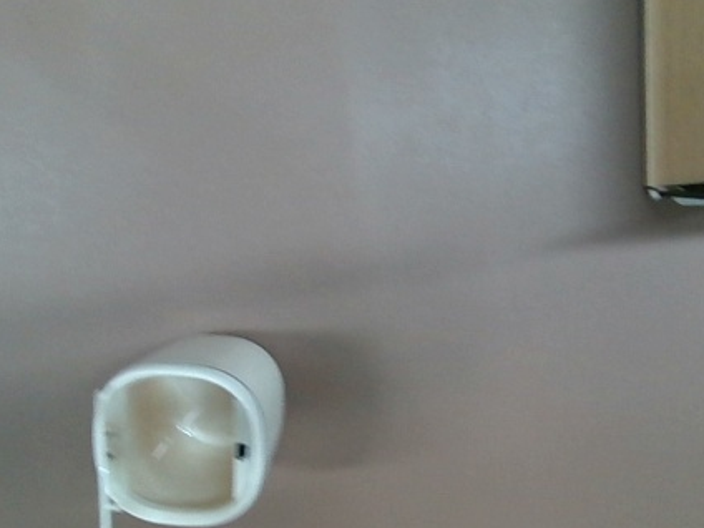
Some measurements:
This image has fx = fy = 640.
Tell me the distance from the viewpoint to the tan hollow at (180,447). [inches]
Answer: 23.0
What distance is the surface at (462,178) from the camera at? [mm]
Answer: 577
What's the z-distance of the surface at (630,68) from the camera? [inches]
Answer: 21.8
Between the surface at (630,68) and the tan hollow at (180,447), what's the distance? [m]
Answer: 0.523
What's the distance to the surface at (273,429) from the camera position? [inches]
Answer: 21.5
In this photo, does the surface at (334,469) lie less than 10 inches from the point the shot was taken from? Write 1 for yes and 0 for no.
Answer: 0
